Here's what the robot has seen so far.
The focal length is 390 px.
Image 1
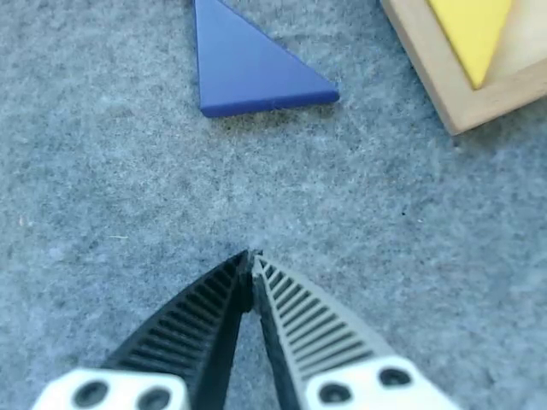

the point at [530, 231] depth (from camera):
119 millimetres
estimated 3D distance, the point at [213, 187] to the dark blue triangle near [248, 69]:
42 millimetres
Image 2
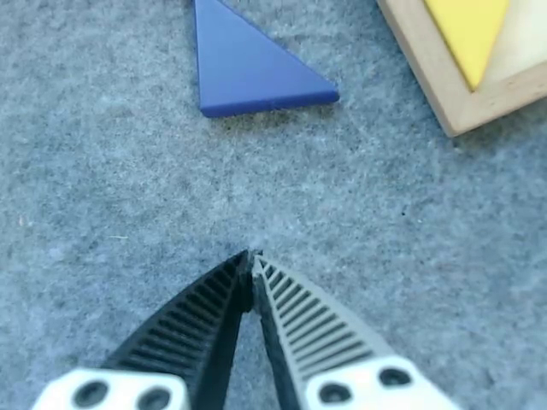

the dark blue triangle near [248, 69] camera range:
129 millimetres
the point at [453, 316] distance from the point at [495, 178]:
45 millimetres
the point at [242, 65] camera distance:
129 millimetres
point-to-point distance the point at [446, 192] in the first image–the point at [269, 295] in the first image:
66 millimetres
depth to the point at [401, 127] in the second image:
128 millimetres
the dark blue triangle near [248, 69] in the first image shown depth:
129 millimetres
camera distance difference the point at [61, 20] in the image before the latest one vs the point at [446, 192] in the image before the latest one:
30 millimetres
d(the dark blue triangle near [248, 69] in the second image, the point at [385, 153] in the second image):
53 millimetres
